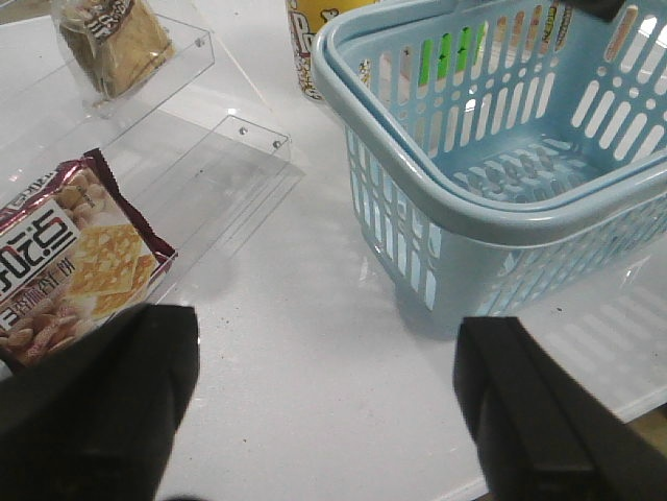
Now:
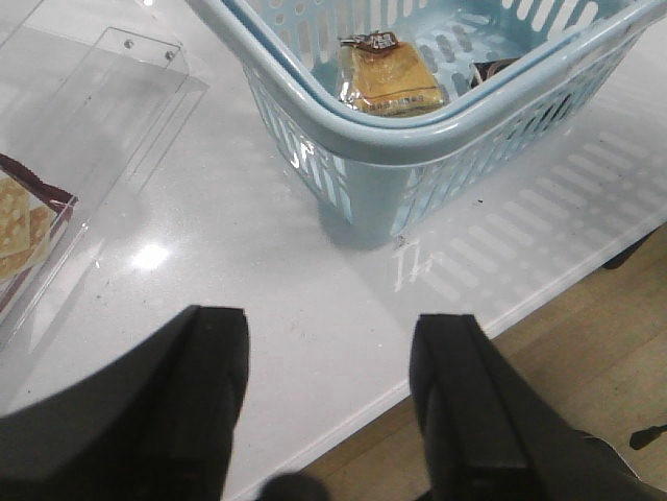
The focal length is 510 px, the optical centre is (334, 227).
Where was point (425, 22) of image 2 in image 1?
[510, 141]
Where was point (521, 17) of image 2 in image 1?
[603, 146]
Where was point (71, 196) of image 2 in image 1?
[173, 251]
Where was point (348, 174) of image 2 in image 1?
[442, 254]
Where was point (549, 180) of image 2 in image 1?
[630, 299]
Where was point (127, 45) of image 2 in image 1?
[241, 132]
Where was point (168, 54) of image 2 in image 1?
[275, 143]
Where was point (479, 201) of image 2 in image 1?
[558, 310]
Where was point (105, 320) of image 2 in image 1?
hidden
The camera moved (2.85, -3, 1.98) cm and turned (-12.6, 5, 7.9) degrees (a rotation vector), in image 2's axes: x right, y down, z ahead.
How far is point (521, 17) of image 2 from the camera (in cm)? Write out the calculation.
Match in image 1: (603, 146)
Lens distortion: small
Corrected for the turn = (603, 146) rotated by (12.6, -5, -7.9) degrees = (543, -4)
Disparity in x = 543 - 521 = 22 px
Pixels from centre = 543 - 334 = 209 px
Depth = (focal length · move right - pixels from centre · move ahead) / disparity = (510 · 2.85 - 209 · 1.98) / 22 = (1453.5 - 413.82) / 22 = 1039.68 / 22 = 47.3 cm
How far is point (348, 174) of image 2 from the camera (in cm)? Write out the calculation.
Match in image 1: (442, 254)
Lens distortion: small
Corrected for the turn = (442, 254) rotated by (12.6, -5, -7.9) degrees = (392, 130)
Disparity in x = 392 - 348 = 44 px
Pixels from centre = 392 - 334 = 58 px
Depth = (focal length · move right - pixels from centre · move ahead) / disparity = (510 · 2.85 - 58 · 1.98) / 44 = (1453.5 - 114.84) / 44 = 1338.66 / 44 = 30.4 cm
